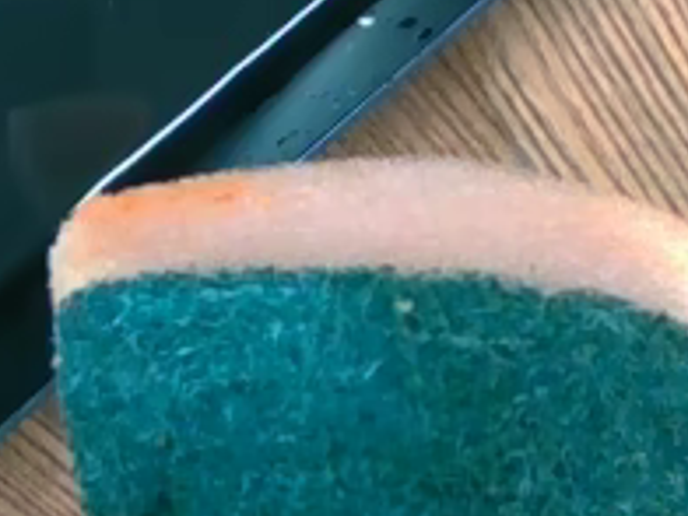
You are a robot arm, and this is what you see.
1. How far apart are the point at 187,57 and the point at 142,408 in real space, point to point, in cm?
11.4 centimeters
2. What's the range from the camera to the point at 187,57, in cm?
17.8 centimeters
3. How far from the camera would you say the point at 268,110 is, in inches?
6.8 inches
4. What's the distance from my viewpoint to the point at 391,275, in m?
0.068 meters
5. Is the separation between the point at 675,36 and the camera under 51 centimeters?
Yes
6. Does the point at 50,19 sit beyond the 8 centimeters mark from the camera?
Yes
